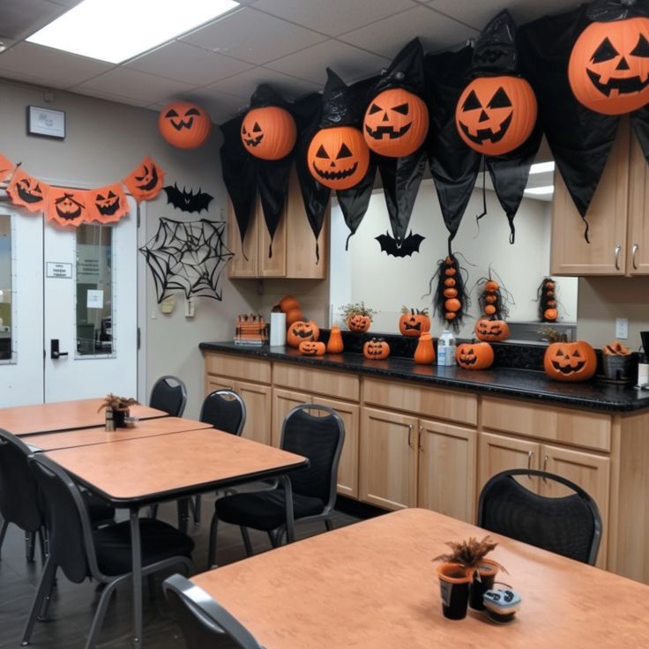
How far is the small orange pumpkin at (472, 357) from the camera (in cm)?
386.5
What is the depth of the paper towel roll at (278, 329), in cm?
514.8
